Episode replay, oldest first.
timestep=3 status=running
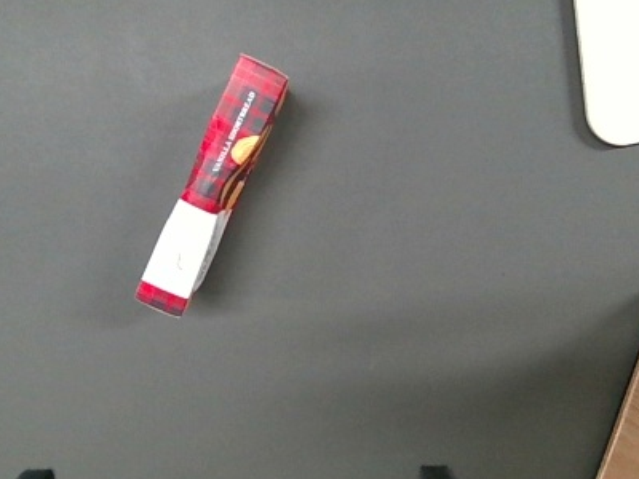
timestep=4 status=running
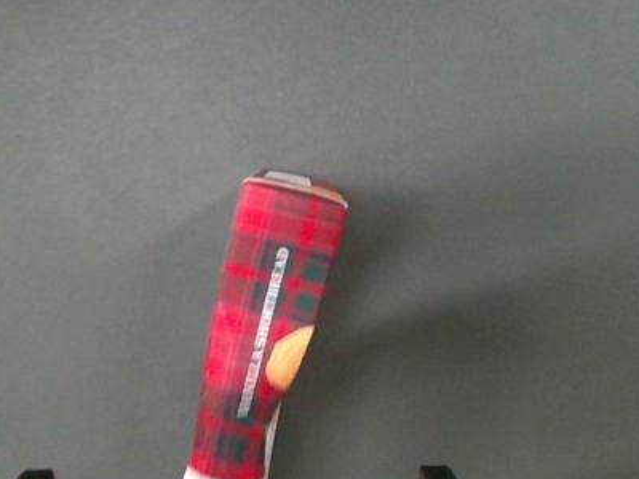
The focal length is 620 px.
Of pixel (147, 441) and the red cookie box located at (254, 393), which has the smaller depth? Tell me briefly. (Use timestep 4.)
The red cookie box located at (254, 393), I think.
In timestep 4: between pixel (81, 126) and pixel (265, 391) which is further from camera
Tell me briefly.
Pixel (81, 126), it's more distant.
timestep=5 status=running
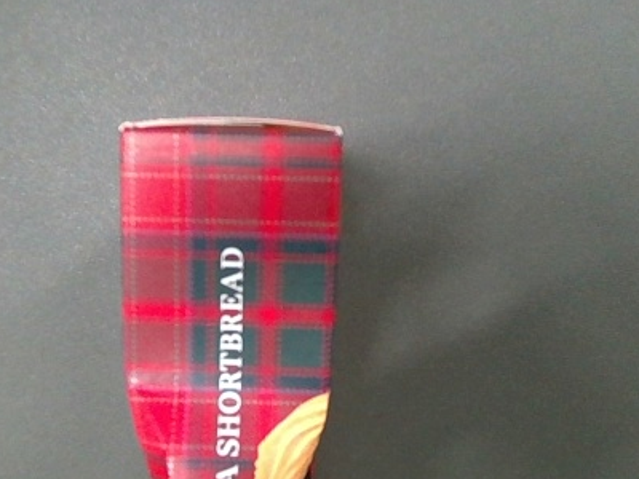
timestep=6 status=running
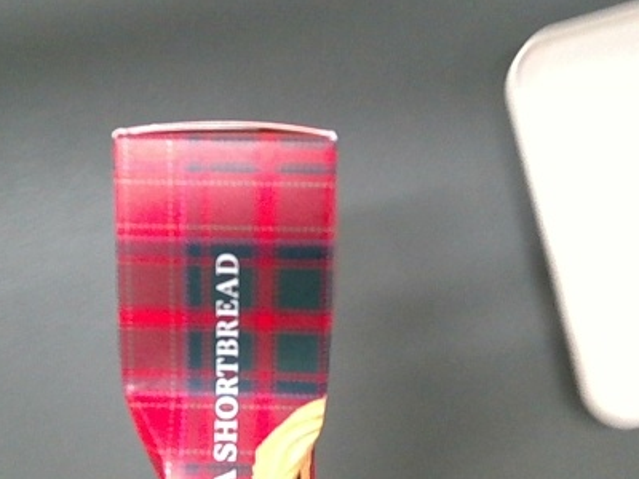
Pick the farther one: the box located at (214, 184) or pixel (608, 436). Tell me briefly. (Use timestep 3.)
Pixel (608, 436), by depth.
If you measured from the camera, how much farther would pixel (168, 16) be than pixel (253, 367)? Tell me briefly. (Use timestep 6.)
28.0 cm, approximately.
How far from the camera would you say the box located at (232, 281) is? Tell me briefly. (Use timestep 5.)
11.3 cm.
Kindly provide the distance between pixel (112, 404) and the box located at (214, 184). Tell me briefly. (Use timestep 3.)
roughly 27.1 cm
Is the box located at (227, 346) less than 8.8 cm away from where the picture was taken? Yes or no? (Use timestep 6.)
no
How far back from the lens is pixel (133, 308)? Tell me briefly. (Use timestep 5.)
It's about 11.2 cm away.
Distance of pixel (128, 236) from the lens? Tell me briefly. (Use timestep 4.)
It's about 32.8 cm away.
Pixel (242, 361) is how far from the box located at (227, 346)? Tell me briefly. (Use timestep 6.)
Around 0.4 cm.
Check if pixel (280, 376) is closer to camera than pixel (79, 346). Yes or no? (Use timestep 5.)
yes
